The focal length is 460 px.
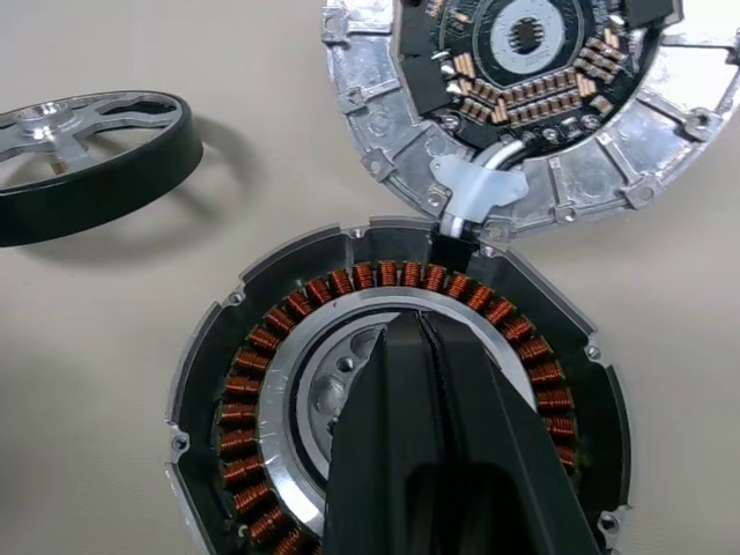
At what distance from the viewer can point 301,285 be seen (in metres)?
0.116

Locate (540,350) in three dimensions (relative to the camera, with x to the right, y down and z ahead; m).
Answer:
(0.040, 0.017, 0.105)

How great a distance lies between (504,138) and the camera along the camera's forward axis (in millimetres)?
111

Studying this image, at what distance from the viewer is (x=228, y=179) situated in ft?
0.546

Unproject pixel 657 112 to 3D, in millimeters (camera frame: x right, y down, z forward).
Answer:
(64, -36, 99)

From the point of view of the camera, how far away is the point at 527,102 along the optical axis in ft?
0.351

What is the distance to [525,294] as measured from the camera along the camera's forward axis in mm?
110

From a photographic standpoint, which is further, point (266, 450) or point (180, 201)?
point (180, 201)

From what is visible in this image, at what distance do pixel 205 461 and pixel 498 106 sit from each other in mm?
102

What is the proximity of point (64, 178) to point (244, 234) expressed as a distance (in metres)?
0.054

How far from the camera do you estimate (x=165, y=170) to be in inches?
5.18

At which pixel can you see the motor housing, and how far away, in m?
[231, 441], 0.094 m

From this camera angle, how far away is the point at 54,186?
112mm

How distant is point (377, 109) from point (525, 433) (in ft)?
0.270

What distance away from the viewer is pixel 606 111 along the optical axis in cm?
10.2

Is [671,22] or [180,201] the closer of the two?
[671,22]

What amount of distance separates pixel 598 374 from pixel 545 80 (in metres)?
0.067
